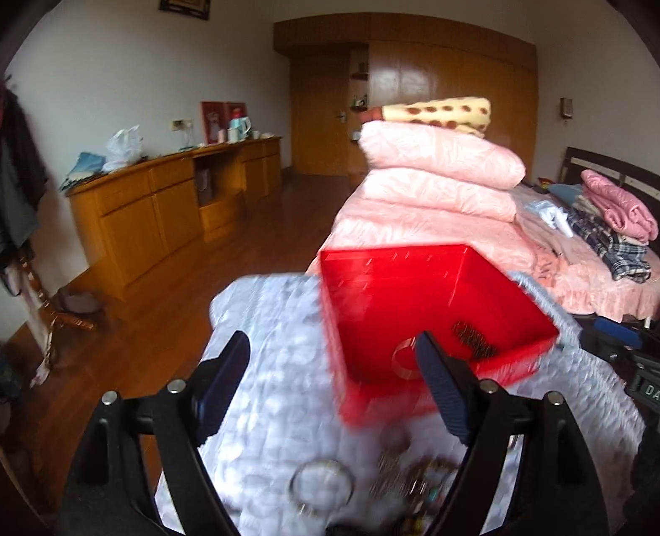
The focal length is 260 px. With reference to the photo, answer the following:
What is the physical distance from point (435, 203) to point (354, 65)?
3.171 meters

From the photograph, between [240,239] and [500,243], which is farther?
[240,239]

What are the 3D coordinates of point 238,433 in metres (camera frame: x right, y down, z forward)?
(-0.084, 0.150, 0.190)

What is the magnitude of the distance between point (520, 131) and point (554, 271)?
10.045ft

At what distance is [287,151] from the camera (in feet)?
12.460

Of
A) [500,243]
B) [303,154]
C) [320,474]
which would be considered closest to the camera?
[320,474]

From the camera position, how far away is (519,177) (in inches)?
29.67

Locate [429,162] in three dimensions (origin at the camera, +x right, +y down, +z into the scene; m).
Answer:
(0.360, -0.381, 0.832)

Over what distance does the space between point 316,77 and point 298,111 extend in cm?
64.8

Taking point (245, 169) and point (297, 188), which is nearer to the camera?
point (245, 169)

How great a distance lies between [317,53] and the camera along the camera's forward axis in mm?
2911

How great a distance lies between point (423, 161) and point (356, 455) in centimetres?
91.2

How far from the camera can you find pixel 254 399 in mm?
226

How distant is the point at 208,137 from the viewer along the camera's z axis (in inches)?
82.77

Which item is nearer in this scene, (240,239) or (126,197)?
(126,197)

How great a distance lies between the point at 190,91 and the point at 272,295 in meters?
2.407

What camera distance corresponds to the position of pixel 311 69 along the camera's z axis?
3144 millimetres

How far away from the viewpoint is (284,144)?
3.652m

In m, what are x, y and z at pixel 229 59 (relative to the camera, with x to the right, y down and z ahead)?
(-1.108, -2.278, 1.982)

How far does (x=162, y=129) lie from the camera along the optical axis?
60.67 inches

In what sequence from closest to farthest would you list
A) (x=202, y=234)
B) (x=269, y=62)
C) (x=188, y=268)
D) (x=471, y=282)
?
(x=471, y=282), (x=188, y=268), (x=202, y=234), (x=269, y=62)

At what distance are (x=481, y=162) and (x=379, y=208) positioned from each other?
433 millimetres

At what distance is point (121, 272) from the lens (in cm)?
106.8
